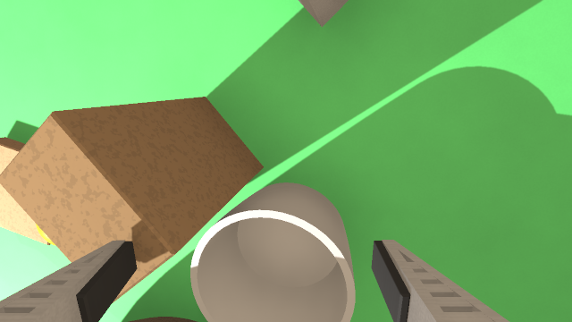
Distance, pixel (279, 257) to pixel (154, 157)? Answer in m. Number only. 0.110
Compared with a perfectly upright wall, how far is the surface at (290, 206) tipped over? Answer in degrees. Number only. 3
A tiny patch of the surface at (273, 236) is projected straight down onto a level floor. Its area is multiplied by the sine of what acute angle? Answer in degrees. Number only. 90
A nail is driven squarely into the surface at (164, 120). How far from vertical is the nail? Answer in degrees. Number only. 90
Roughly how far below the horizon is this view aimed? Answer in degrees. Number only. 72
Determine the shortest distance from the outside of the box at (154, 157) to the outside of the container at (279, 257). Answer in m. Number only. 0.004
